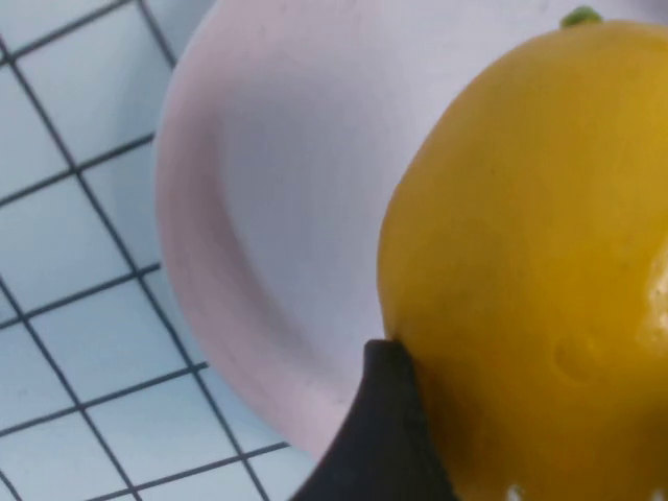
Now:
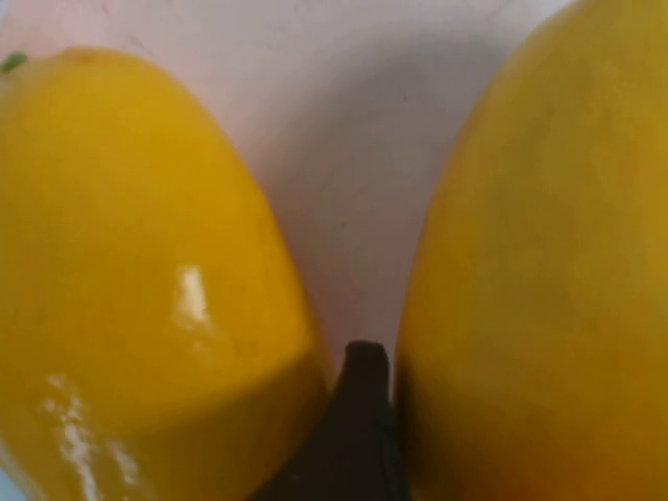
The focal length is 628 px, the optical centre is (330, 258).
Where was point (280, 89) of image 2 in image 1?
[381, 98]
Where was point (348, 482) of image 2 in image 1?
on the gripper
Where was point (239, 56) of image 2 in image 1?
[355, 71]
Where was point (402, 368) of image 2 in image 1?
on the gripper
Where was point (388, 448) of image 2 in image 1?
on the gripper
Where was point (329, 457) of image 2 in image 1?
on the gripper
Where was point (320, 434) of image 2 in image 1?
on the gripper
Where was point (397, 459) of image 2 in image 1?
on the gripper
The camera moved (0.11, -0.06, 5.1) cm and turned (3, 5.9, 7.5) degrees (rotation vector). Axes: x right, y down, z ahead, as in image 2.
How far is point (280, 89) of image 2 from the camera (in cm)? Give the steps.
Same point in image 1: (381, 98)
Lens distortion: small
With the camera's turn undone = (381, 98) rotated by (-3, -5.9, -7.5) degrees = (297, 132)
Parallax in y = 132 - 89 = 43 px
Pixels from centre = 132 - 258 = -126 px
Depth = (focal length * move down - pixels from centre * move ahead) / parallax = (628 * (-0.06) - (-126) * 5.1) / 43 = (-37.68 - (-642.6)) / 43 = 604.92 / 43 = 14.1 cm
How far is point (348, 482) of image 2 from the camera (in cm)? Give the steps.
Same point in image 1: it moves with the camera, so can't triangulate
Estimated depth ~ 6.7 cm
